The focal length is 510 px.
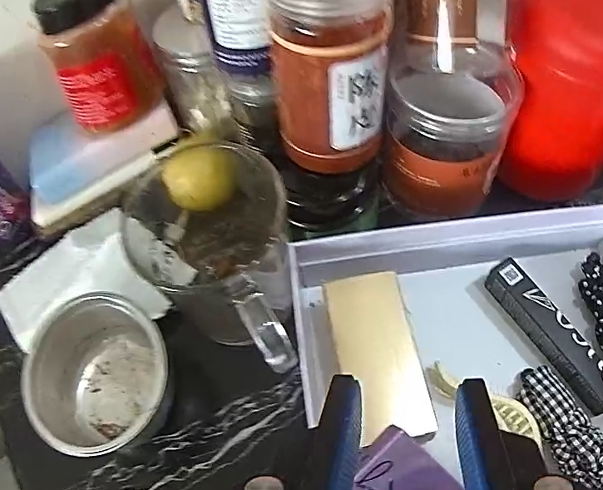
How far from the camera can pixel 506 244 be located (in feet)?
1.03

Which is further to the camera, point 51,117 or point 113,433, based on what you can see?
point 51,117

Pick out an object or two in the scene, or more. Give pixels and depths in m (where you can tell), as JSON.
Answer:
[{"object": "steel cup", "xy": [92, 383], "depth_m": 0.323}, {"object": "glass mug", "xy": [205, 230]}, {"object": "black marbled tabletop", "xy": [205, 429], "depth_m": 0.306}]

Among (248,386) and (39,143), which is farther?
(39,143)

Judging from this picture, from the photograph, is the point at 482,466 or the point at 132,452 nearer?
the point at 482,466

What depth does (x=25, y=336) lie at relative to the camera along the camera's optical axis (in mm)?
337

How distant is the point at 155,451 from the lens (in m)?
0.30

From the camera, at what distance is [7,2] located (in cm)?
28.2

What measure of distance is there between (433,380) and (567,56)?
0.693 feet

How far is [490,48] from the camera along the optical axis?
0.24m

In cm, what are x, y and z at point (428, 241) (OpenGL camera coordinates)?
(7.8, 0.2, -30.8)

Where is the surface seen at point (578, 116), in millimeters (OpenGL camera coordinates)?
(169, 82, -277)

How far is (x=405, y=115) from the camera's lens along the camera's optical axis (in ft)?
0.92

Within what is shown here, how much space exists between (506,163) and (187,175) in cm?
22.4

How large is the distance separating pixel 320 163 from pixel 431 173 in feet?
0.24

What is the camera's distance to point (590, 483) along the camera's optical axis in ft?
0.78

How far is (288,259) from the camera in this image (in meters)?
0.29

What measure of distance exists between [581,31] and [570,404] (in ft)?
0.72
